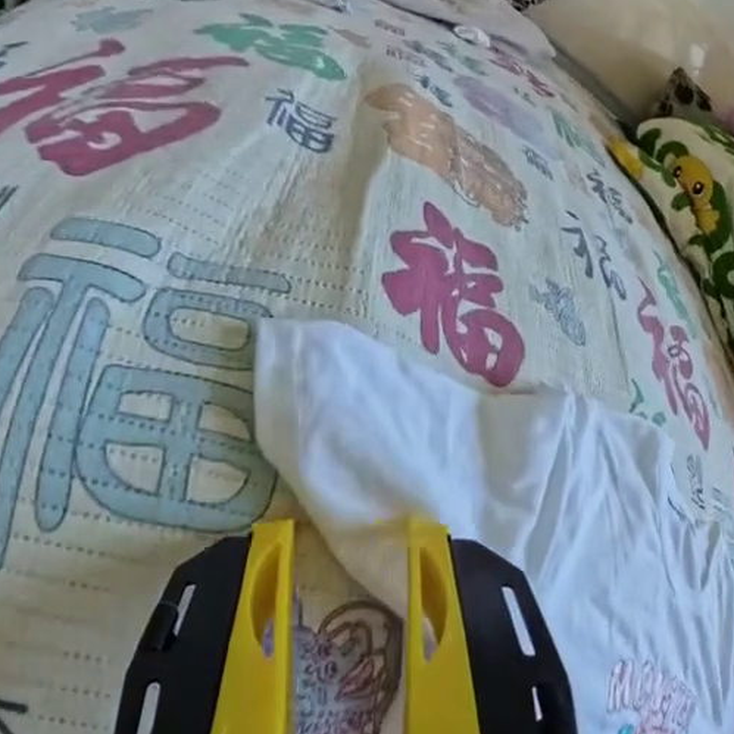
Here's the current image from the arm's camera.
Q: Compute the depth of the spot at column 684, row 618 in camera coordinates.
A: about 10.0 in
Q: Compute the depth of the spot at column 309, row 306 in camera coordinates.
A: about 8.1 in
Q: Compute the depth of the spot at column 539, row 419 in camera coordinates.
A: about 9.3 in
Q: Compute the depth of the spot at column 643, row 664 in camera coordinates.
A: about 8.1 in
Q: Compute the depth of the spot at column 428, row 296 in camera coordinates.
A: about 9.9 in
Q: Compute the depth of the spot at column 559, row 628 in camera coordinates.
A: about 7.3 in
